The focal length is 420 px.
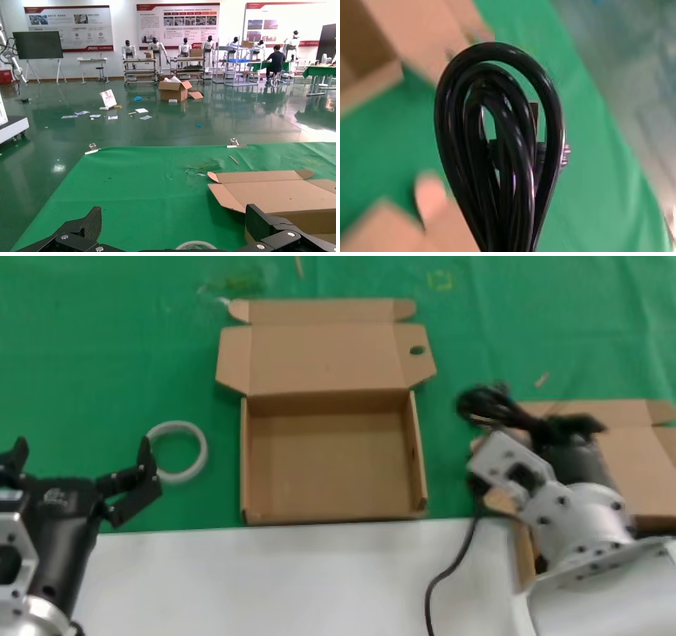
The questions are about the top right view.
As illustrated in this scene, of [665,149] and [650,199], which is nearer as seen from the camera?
[650,199]

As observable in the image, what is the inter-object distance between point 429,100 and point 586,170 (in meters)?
0.288

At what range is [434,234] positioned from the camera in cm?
37.1

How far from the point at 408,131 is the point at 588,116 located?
36.0cm

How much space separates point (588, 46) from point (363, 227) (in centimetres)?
243.1

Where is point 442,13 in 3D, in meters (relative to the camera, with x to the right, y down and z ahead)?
(-0.074, -0.127, 0.474)

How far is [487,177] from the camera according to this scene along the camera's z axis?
13.6 centimetres

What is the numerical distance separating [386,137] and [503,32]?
0.261 metres

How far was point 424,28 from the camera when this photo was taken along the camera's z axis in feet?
1.369

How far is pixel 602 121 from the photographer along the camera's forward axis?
2.314ft

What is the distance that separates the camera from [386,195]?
35.2 cm

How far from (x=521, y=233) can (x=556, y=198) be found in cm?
41.7

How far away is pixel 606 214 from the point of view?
2.032 ft

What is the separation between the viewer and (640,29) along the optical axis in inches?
132.09

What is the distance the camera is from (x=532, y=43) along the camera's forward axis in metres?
0.615

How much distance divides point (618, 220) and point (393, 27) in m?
0.451

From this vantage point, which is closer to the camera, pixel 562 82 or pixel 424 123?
pixel 424 123

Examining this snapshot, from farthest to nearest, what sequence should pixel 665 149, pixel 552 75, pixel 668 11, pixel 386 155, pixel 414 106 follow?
pixel 668 11 → pixel 665 149 → pixel 552 75 → pixel 414 106 → pixel 386 155

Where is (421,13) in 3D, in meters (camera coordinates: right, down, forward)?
(-0.089, -0.115, 0.429)

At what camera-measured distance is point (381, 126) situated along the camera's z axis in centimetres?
37.2

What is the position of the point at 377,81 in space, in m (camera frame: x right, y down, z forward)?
(-0.106, -0.036, 0.337)

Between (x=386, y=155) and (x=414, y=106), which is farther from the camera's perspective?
(x=414, y=106)

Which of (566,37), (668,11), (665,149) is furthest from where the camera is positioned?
(668,11)
